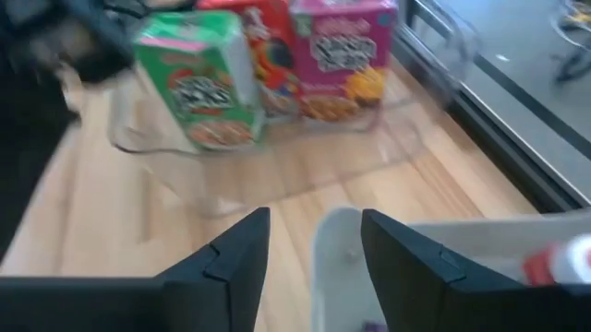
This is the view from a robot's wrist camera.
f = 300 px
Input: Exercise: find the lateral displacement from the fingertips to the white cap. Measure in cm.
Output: 10.3 cm to the right.
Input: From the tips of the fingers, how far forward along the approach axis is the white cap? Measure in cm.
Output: 0.6 cm.
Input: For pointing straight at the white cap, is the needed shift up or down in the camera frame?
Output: Down.
